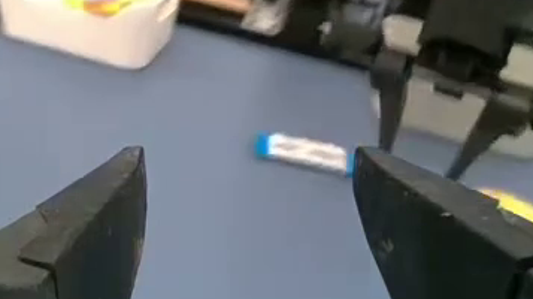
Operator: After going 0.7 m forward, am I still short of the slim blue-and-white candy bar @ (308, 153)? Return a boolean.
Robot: false
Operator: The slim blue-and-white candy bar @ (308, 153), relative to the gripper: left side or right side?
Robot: right
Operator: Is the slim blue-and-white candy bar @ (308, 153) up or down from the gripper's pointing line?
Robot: down
